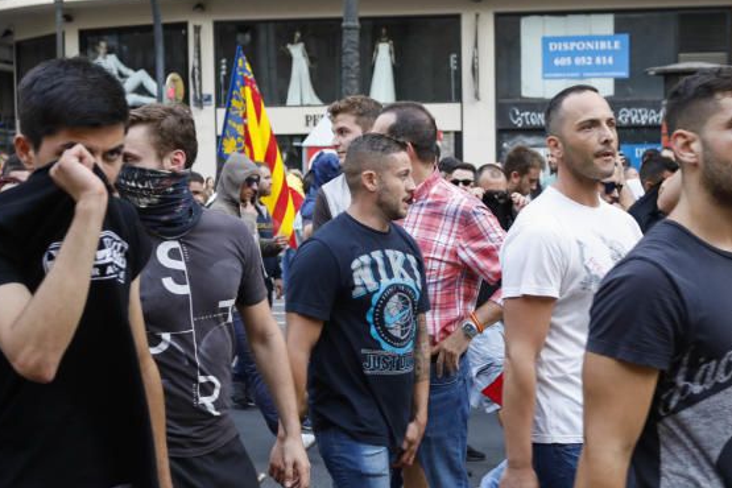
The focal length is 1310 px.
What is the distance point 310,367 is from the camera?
506 cm

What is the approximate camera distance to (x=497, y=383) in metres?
7.23

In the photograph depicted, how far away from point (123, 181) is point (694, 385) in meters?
2.06

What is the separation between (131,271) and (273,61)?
30791mm

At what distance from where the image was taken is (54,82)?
9.57ft

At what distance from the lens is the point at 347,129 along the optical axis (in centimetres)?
716

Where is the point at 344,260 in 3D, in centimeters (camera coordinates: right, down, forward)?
(-8, 6, 497)

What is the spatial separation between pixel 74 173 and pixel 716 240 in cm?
145

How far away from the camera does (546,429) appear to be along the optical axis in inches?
174

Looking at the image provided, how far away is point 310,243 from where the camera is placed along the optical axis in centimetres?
503

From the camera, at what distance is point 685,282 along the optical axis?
2.83m

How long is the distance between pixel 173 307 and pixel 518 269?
1.16m

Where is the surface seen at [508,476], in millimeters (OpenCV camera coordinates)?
(455, 743, 4150)

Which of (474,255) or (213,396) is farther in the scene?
(474,255)

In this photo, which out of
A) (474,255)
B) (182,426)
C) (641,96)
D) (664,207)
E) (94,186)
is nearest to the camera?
(94,186)

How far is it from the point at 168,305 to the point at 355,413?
1.03 m

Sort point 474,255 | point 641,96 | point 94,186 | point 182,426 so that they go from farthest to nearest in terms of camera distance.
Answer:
point 641,96
point 474,255
point 182,426
point 94,186

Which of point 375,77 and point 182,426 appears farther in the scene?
point 375,77

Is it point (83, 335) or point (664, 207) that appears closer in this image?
point (83, 335)

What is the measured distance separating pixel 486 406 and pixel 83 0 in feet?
82.4

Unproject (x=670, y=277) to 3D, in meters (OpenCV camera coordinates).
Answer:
(0.67, 0.07, 2.83)

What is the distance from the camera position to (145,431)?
9.90ft

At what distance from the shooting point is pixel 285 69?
33.5 metres
